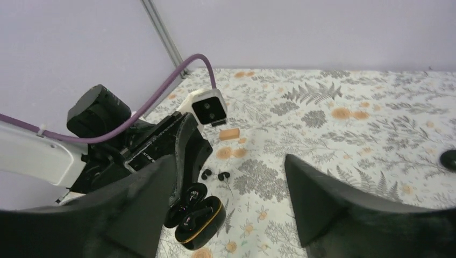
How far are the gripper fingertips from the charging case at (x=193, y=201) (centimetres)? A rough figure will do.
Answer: 10 centimetres
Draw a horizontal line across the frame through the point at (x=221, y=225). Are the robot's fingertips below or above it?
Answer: above
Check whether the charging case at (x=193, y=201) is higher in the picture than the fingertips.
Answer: no
